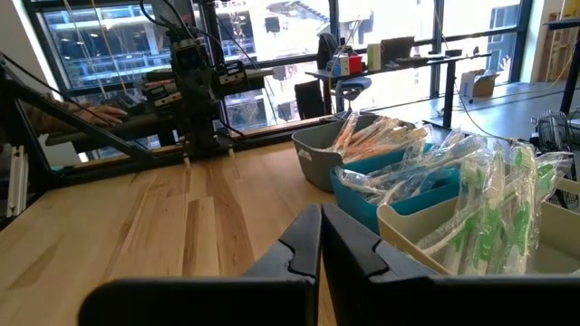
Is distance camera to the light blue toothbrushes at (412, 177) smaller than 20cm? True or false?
False

